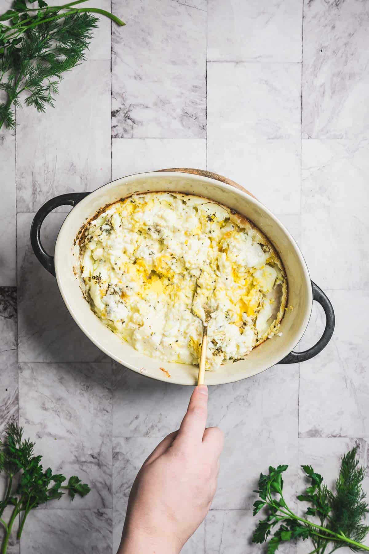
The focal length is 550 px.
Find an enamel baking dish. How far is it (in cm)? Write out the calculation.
Position in the image: (214, 193)
Endpoints: (33, 222), (332, 326)
Size in pixels = √((332 - 33)² + (326 - 222)²) = 317 px
True size ≈ 32.5 cm
Depth = focal length × true size / size in pixels = 550 × 32.5 / 317 = 56.4 cm
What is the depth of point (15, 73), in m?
0.655
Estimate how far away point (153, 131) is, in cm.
65.5
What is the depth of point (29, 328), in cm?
67.3
